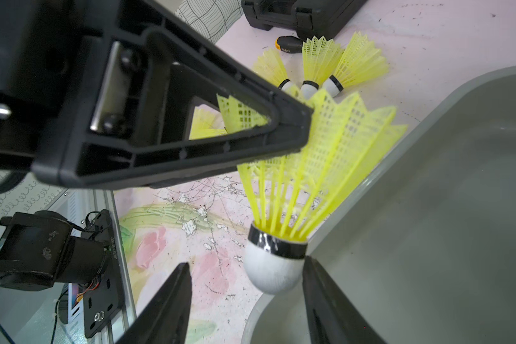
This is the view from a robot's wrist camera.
> Find the gripper-frame vertical offset from the pointing axis to the neon yellow shuttlecock near column 362, row 65.
A. 6.0cm down B. 6.0cm up
B
> The neon yellow shuttlecock near column 362, row 65: how far in front of the fingers, along the direction the hand points?
A. 10.7cm B. 15.6cm C. 7.3cm D. 22.8cm
D
> sideways offset the neon yellow shuttlecock near column 362, row 65 vs gripper
A. 14.8cm right B. 14.8cm left
A
